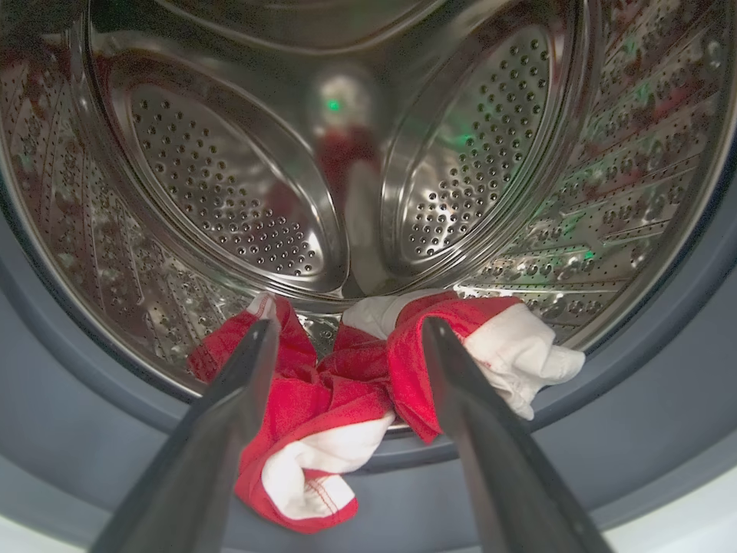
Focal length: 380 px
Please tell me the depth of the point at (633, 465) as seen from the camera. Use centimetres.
I'd say 16.1 cm.
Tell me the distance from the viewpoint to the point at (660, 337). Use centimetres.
Close to 16.9 cm.
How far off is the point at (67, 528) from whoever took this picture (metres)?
Somewhere near 0.133 m.
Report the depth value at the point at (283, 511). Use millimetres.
Approximately 175 mm.
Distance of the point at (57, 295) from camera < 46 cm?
Yes.
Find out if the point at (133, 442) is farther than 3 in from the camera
Yes.
